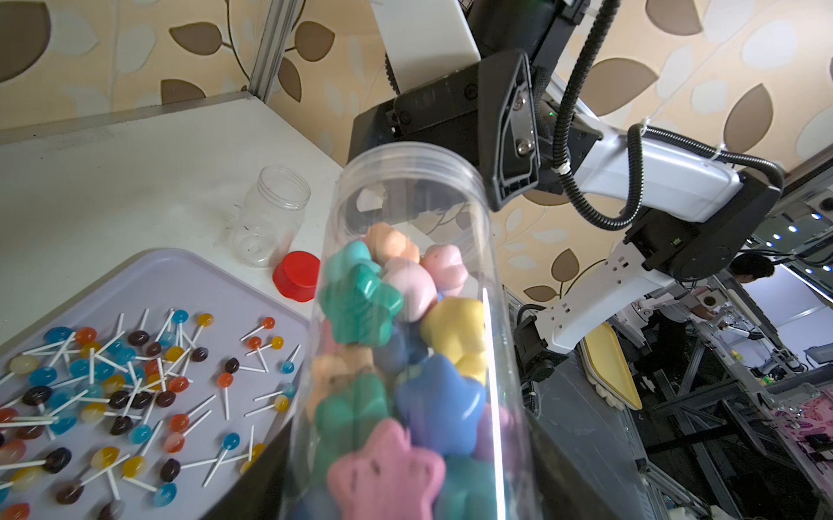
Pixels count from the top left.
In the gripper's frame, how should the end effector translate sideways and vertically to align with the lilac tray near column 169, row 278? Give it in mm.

left by 289, down by 85

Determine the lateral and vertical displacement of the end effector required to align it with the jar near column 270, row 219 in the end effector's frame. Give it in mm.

left by 182, down by 35

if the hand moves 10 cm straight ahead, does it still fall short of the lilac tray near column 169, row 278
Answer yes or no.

Yes

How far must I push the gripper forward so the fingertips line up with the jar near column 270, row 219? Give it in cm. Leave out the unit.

28.6

